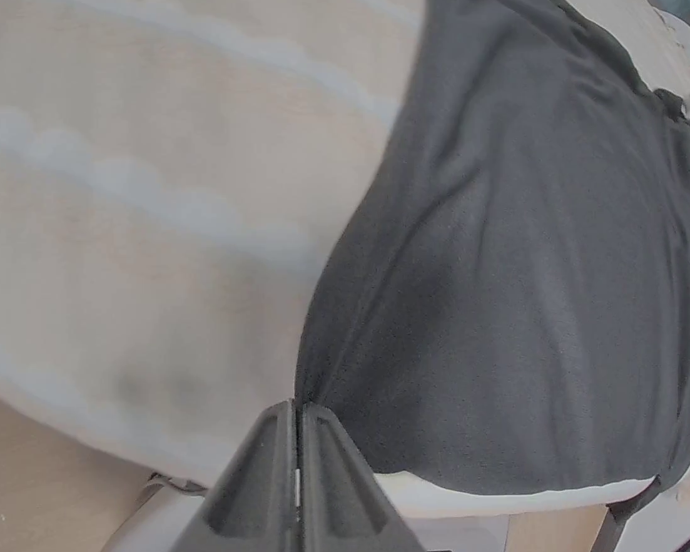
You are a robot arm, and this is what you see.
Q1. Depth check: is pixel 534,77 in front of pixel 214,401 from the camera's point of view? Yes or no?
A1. no

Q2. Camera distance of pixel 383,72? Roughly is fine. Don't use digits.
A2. five inches

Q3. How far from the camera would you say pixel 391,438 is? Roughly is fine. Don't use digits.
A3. five inches

